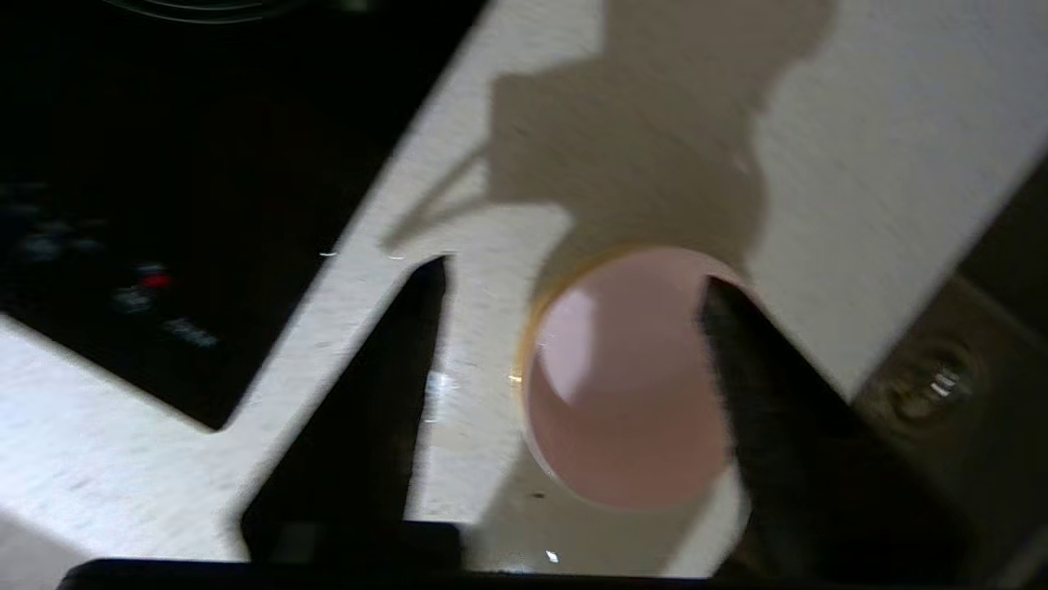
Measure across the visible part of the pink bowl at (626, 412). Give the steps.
Physical size ≈ 14.5 cm
Endpoints: (621, 509), (636, 251)
Apparent size = √((636 − 621)² + (509 − 251)²) = 258 px
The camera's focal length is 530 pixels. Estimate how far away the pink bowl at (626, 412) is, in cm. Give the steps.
Depth = focal length × physical size ÷ apparent size = 530 × 14.5 ÷ 258 = 29.8 cm
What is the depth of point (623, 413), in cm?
30.2
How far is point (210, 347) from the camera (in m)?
0.273
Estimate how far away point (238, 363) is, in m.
0.276
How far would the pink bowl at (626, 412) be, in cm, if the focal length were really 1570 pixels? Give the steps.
Depth = focal length × physical size ÷ apparent size = 1570 × 14.5 ÷ 258 = 88.2 cm
